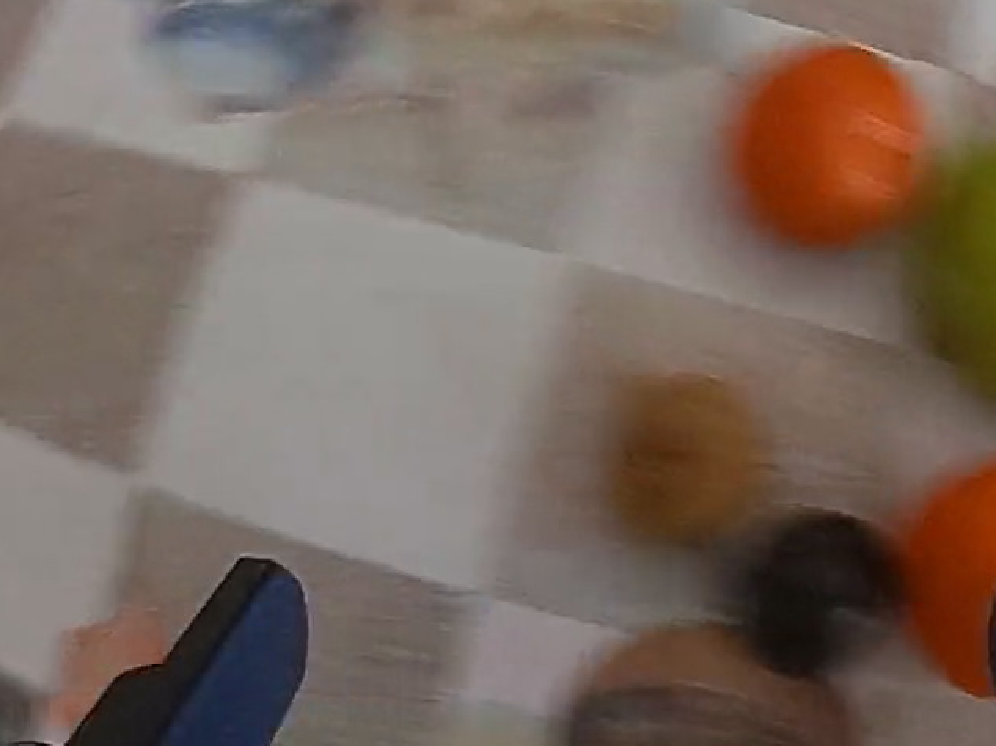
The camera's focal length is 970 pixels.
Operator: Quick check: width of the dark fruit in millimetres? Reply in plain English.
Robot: That'd be about 27 millimetres.
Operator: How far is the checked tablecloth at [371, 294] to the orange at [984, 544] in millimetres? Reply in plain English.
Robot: About 111 millimetres apart.
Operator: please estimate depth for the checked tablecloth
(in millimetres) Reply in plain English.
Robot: 169 millimetres, roughly.
